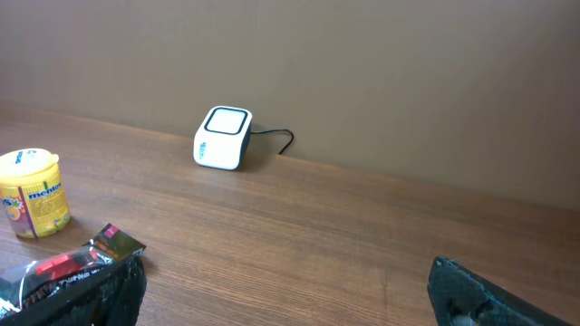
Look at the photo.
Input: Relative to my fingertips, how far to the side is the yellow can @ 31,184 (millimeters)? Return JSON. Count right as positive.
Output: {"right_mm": -278}
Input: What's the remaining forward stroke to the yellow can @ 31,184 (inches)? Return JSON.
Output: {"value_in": 8.0}
